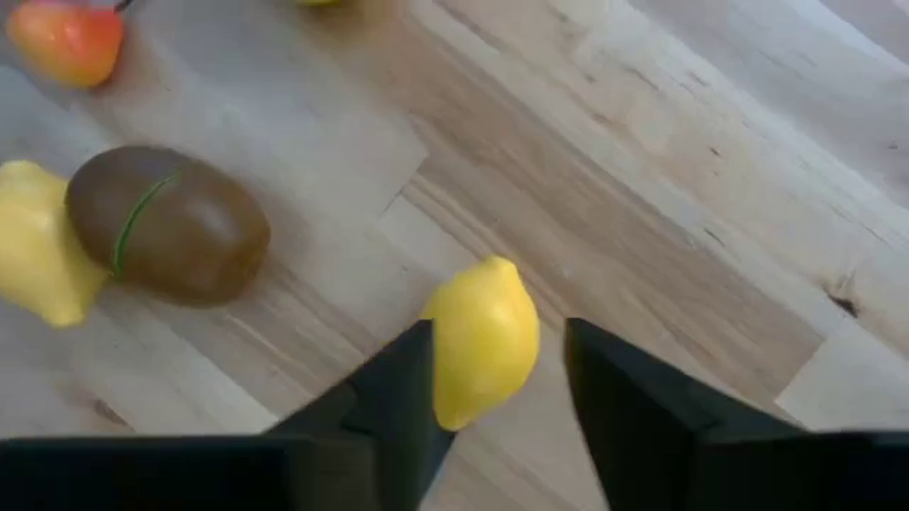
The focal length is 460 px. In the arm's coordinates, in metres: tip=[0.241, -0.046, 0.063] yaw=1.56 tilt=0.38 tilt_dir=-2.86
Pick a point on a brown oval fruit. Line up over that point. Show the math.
Brown oval fruit: at (168, 224)
Going straight down, the gripper lands at: (511, 314)
Error right in the picture ≈ -0.110 m
Error up in the picture ≈ 0.029 m
Picture right, in the arm's axes = (cos(yaw), sin(yaw)) = (cos(1.56), sin(1.56)) = (0.011, 1.000)
Picture up, in the arm's axes = (-sin(yaw), cos(yaw)) = (-1.000, 0.011)
Move = error right * picture right + error up * picture up = -0.110 * (0.011, 1.000) + 0.029 * (-1.000, 0.011) = (-0.030, -0.110) m
Goal = tip + move = (0.241, -0.046) + (-0.030, -0.110) = (0.211, -0.156) m
Length of the move = sqrt((-0.030)^2 + (-0.110)^2) = 0.114 m
Already lined up (within 0.02 m)? 0.114 >= 0.02, so no
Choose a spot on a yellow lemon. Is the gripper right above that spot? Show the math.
Yellow lemon: at (483, 341)
Going straight down, the gripper lands at: (511, 314)
Error right in the picture ≈ -0.009 m
Error up in the picture ≈ -0.008 m
Picture right, in the arm's axes = (cos(yaw), sin(yaw)) = (cos(1.56), sin(1.56)) = (0.011, 1.000)
Picture up, in the arm's axes = (-sin(yaw), cos(yaw)) = (-1.000, 0.011)
Move = error right * picture right + error up * picture up = -0.009 * (0.011, 1.000) + (-0.008) * (-1.000, 0.011) = (0.008, -0.009) m
Goal = tip + move = (0.241, -0.046) + (0.008, -0.009) = (0.249, -0.055) m
Length of the move = sqrt(0.008^2 + (-0.009)^2) = 0.012 m
Lined up (within 0.02 m)? 0.012 < 0.02, so yes
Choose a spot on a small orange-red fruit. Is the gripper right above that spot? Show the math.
Small orange-red fruit: at (64, 40)
Going straight down, the gripper lands at: (511, 314)
Error right in the picture ≈ -0.167 m
Error up in the picture ≈ 0.100 m
Picture right, in the arm's axes = (cos(yaw), sin(yaw)) = (cos(1.56), sin(1.56)) = (0.011, 1.000)
Picture up, in the arm's axes = (-sin(yaw), cos(yaw)) = (-1.000, 0.011)
Move = error right * picture right + error up * picture up = -0.167 * (0.011, 1.000) + 0.100 * (-1.000, 0.011) = (-0.102, -0.166) m
Goal = tip + move = (0.241, -0.046) + (-0.102, -0.166) = (0.139, -0.212) m
Length of the move = sqrt((-0.102)^2 + (-0.166)^2) = 0.195 m
Lined up (within 0.02 m)? 0.195 >= 0.02, so no
